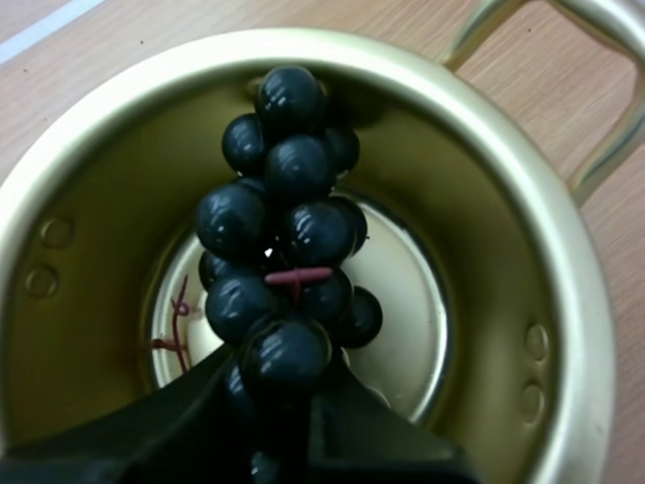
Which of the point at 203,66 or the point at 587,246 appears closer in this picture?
the point at 587,246

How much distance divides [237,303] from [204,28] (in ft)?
0.565

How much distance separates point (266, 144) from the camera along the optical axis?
4.06 inches

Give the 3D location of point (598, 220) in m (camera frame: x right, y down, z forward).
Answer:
(0.113, -0.011, 0.160)

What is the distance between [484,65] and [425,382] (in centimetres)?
14.6

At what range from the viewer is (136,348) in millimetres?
154

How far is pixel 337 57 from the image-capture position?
0.347 ft

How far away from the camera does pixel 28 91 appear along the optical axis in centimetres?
19.8

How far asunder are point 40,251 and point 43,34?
161mm

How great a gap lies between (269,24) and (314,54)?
11.2 centimetres

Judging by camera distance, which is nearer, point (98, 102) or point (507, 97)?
point (98, 102)

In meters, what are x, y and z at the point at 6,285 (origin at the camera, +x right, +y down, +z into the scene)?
(-0.088, 0.011, 0.107)

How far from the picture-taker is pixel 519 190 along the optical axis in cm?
9.3

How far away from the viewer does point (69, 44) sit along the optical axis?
20.3cm

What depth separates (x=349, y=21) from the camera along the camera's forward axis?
19.5 cm

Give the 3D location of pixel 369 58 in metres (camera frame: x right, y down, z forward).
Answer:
(0.012, -0.050, 0.104)

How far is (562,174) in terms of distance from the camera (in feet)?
0.545

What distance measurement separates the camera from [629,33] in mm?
85

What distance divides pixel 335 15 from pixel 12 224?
0.169 meters

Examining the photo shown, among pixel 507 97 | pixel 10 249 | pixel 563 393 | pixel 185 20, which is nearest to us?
pixel 563 393

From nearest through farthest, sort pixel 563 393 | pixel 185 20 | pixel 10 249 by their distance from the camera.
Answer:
pixel 563 393 < pixel 10 249 < pixel 185 20

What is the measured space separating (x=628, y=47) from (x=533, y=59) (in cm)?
10.7

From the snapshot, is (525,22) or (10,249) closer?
(10,249)
